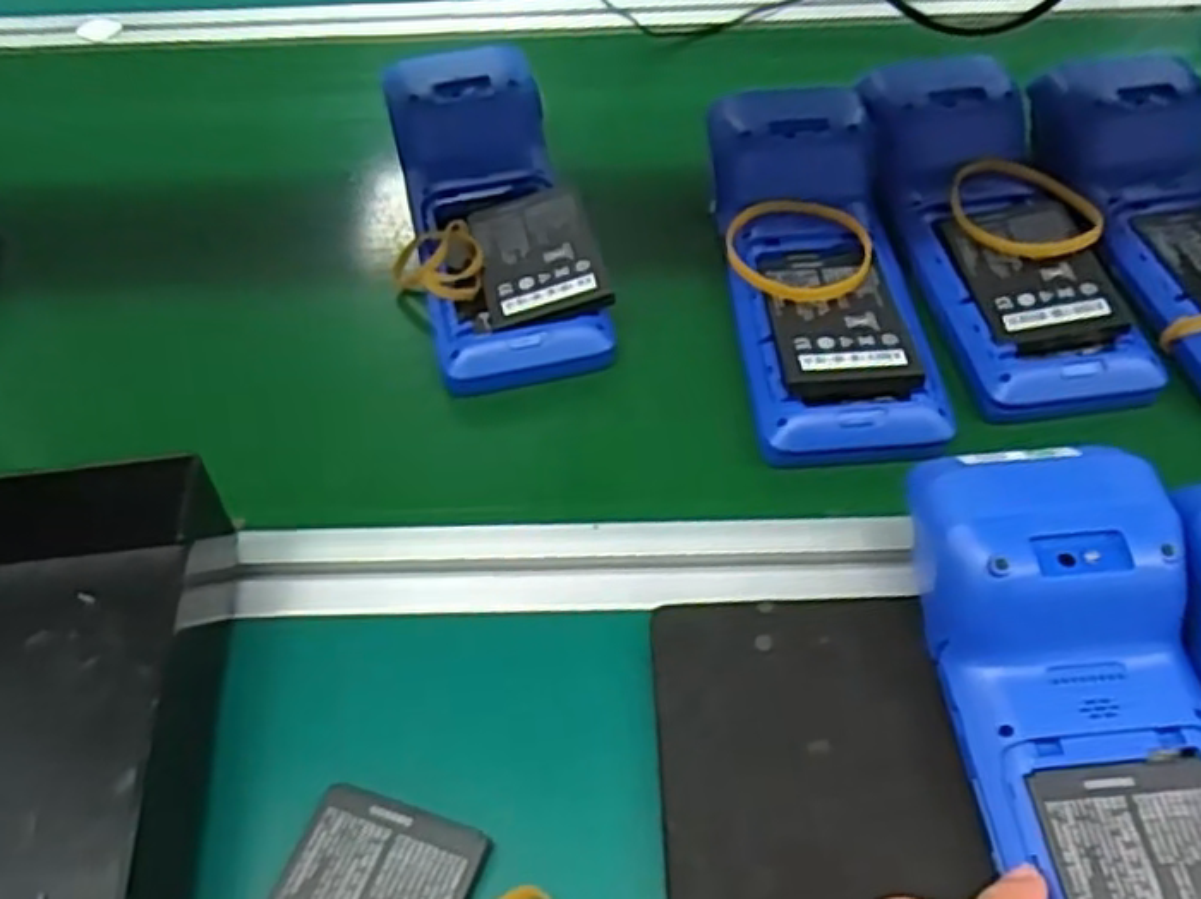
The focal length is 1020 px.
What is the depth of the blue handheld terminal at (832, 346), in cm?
48.2
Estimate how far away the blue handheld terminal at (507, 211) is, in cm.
52.3
